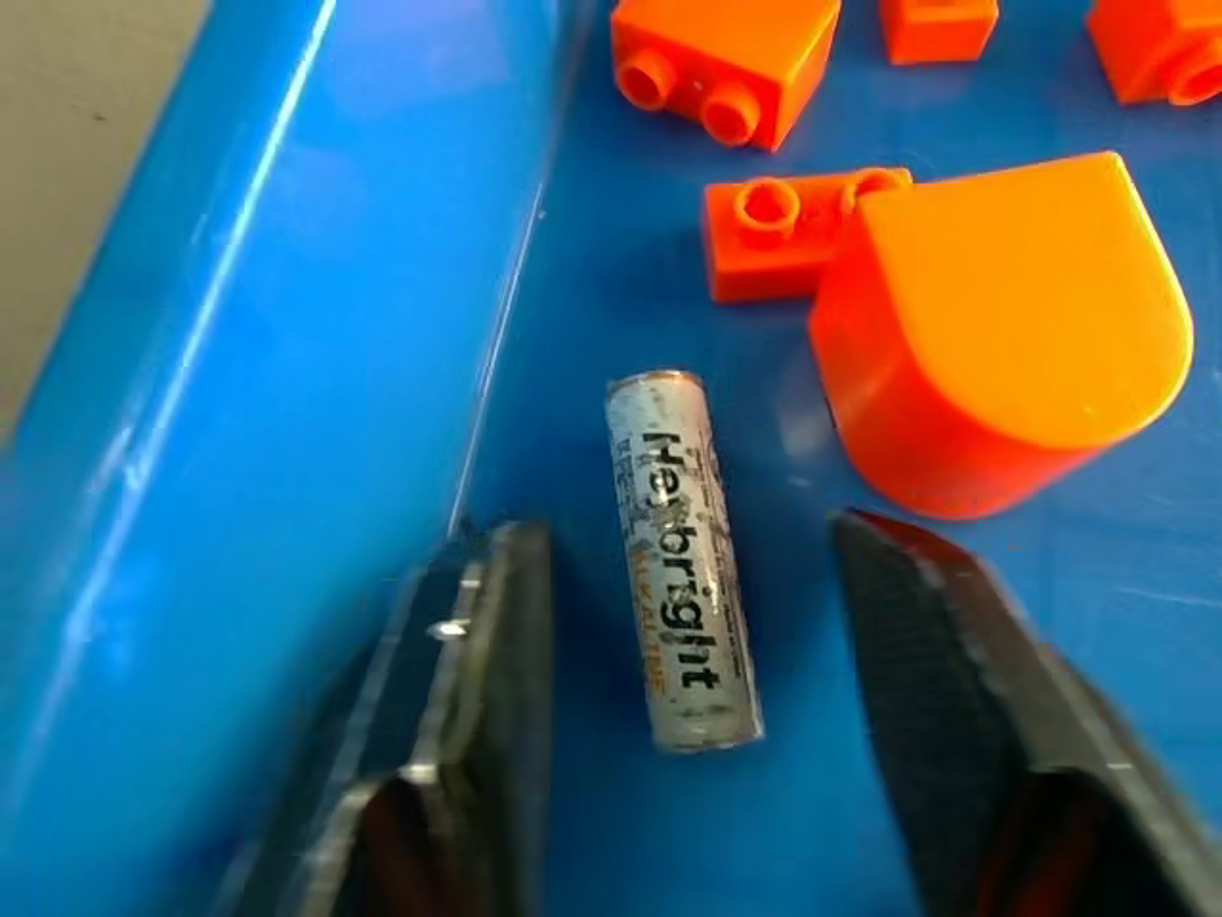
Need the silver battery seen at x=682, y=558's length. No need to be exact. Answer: about 46 mm
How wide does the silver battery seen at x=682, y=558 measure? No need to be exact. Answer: about 13 mm
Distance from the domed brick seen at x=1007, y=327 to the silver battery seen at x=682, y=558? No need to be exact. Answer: about 44 mm
